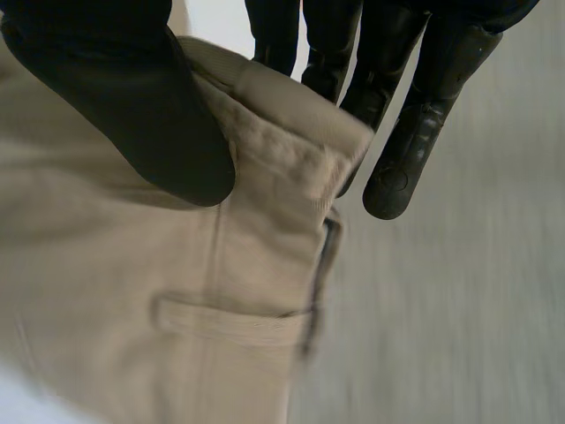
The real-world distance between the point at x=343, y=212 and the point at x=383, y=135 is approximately 15.7 centimetres.
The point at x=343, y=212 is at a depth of 64.2 centimetres.
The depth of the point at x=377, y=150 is 63.3 centimetres.
